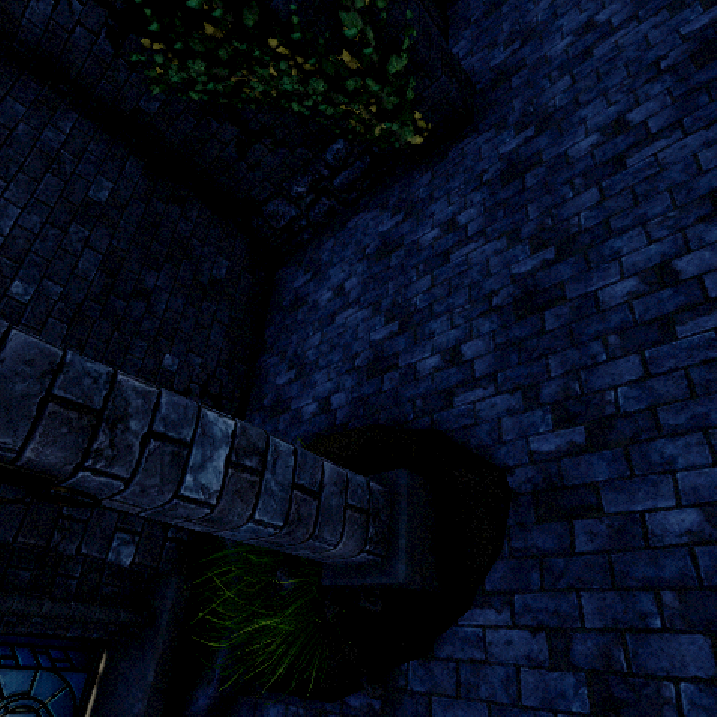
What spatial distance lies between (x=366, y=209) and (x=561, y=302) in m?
3.27

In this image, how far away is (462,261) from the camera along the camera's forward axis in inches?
171

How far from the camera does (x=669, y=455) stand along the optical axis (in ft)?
8.20

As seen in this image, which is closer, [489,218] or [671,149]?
[671,149]

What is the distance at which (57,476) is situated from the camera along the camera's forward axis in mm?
1799

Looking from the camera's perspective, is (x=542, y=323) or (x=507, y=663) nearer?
(x=507, y=663)

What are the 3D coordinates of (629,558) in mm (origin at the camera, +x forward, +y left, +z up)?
(2395, -1386, -1032)

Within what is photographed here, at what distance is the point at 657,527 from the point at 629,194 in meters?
2.29

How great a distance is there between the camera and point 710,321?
8.79 ft

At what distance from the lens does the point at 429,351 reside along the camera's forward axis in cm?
411

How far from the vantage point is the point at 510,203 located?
4263 mm

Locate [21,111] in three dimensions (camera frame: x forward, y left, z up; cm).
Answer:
(508, 344, 250)

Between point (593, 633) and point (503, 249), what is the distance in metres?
2.86

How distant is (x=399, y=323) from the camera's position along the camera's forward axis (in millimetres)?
4572

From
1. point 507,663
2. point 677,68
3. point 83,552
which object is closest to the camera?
point 507,663

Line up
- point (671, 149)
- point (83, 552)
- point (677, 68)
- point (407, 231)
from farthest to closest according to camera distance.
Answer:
1. point (407, 231)
2. point (83, 552)
3. point (677, 68)
4. point (671, 149)

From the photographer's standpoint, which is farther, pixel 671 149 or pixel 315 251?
pixel 315 251

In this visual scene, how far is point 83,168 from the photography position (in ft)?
17.6

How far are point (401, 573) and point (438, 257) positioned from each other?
2955mm

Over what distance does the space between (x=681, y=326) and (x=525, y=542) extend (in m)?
1.53

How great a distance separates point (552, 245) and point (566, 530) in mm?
2124

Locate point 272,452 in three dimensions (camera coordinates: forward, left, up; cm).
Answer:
(243, 44, -49)

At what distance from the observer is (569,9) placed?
4.96 meters
